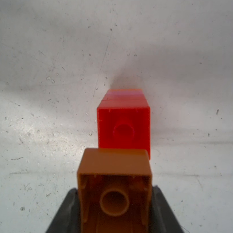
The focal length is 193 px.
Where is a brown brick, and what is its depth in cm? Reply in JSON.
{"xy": [114, 195], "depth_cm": 8.9}
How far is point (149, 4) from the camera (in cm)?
17.3
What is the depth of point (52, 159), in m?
0.198
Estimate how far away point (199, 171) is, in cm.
19.0
